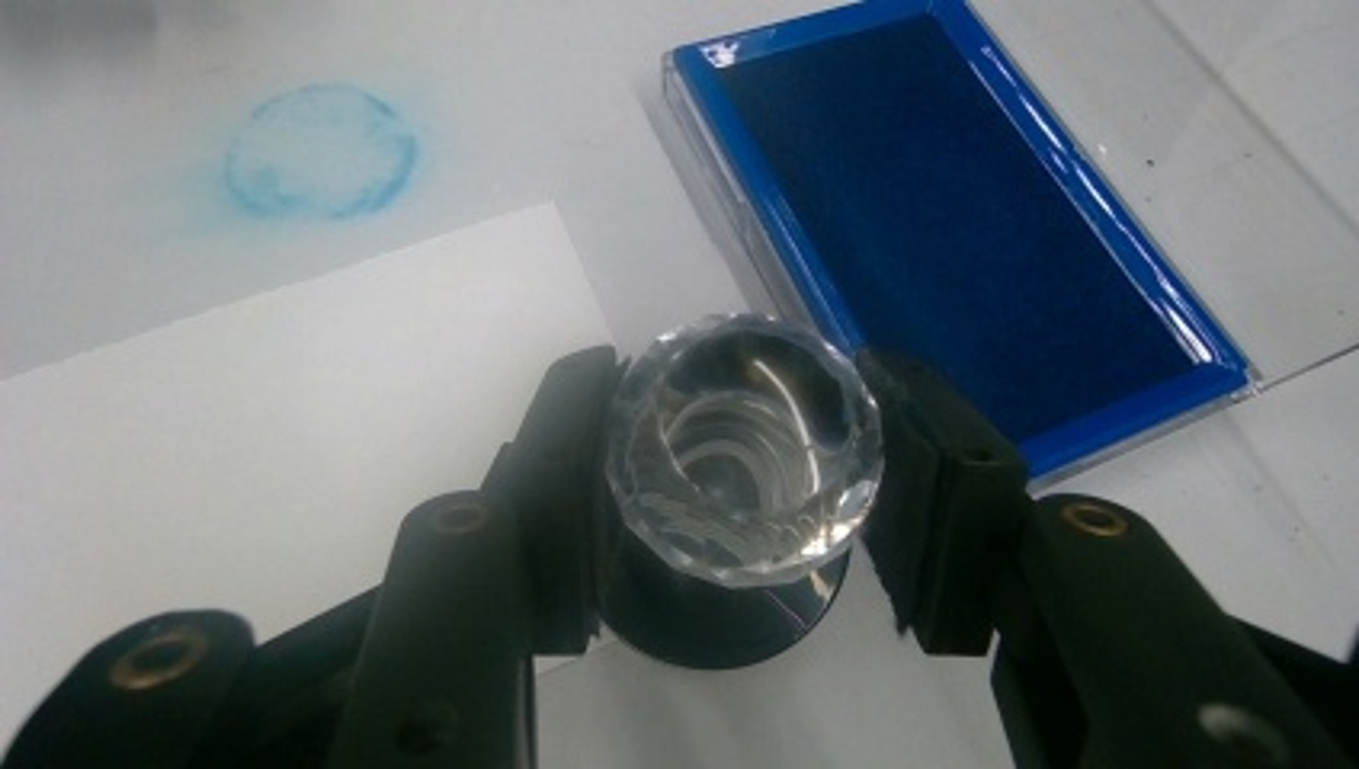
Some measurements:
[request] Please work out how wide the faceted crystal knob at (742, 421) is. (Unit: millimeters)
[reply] 32
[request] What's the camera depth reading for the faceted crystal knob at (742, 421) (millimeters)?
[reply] 88
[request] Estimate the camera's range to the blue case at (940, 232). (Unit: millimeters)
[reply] 164
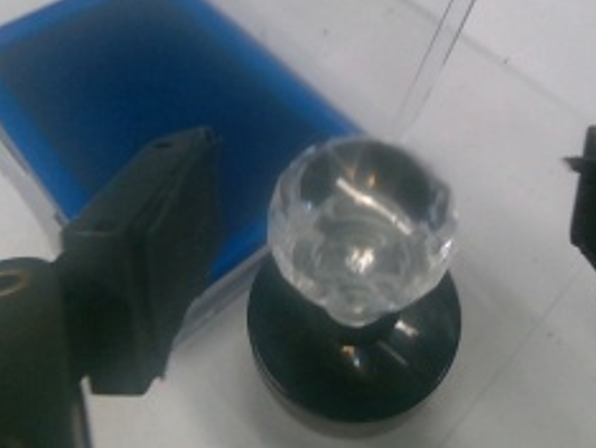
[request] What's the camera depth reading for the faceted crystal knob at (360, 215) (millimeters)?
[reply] 96
